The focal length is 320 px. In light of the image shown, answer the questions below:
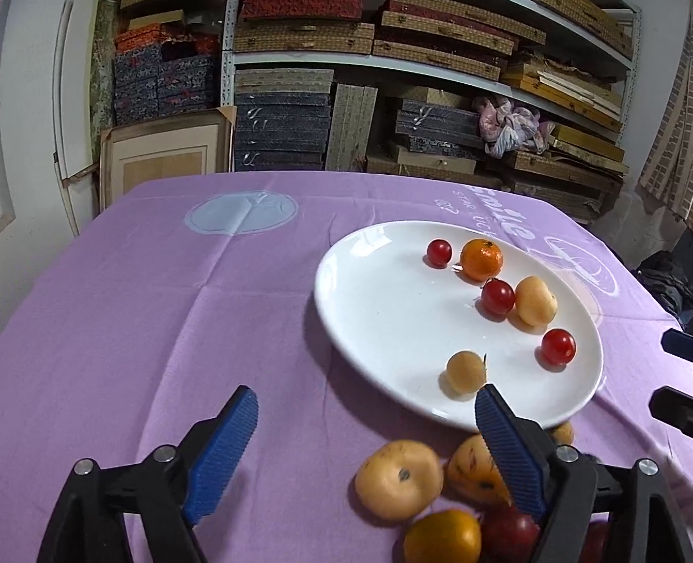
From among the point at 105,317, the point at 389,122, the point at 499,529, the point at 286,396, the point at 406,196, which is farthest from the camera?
the point at 389,122

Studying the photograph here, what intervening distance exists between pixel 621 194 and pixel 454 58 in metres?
1.152

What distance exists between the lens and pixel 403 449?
145 mm

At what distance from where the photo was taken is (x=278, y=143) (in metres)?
1.225

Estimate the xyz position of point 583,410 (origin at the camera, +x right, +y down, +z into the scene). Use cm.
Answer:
(19.5, 10.4, 19.3)

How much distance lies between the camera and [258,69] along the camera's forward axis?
1036 millimetres

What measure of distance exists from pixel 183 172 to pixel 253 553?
131.2 centimetres

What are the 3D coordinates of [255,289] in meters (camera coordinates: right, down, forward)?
(-0.086, 0.007, 0.291)

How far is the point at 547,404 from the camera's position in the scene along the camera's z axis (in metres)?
0.182

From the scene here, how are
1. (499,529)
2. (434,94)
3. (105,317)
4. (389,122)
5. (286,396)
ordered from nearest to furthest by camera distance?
(499,529) → (286,396) → (105,317) → (434,94) → (389,122)

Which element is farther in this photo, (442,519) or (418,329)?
(418,329)

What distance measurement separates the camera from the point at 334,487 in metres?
0.151

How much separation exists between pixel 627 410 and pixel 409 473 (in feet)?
0.772

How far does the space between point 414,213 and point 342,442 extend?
1.214ft

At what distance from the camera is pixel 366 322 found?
0.251m

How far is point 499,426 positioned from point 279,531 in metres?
0.129

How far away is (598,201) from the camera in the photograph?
1264 millimetres

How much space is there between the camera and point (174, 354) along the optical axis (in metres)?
0.218

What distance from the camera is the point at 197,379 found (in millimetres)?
202

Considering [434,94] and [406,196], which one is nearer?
[406,196]

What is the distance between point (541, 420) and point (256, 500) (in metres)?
0.173

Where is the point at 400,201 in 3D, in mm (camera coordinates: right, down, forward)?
(87, -130, 501)

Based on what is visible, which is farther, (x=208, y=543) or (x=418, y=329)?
(x=418, y=329)
